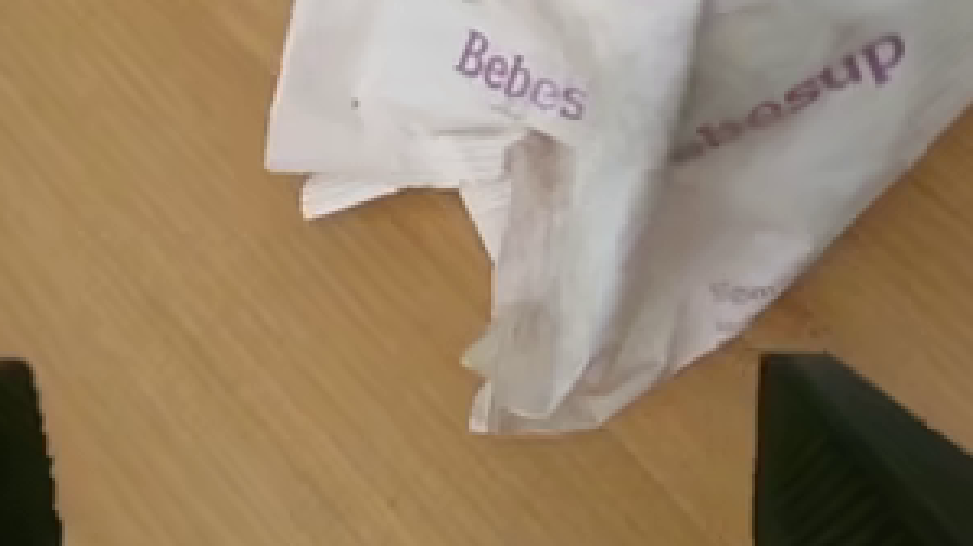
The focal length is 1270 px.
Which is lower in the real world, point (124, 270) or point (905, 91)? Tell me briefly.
It's point (124, 270).
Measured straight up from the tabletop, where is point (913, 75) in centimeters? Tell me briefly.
It's 5.4 centimetres up.
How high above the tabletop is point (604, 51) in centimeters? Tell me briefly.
Its height is 7.6 centimetres.
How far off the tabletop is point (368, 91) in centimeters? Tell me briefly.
It's 3.7 centimetres up.
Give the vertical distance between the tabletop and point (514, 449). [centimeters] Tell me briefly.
Its height is 0.0 centimetres.
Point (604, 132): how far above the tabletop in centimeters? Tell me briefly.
Its height is 6.8 centimetres.
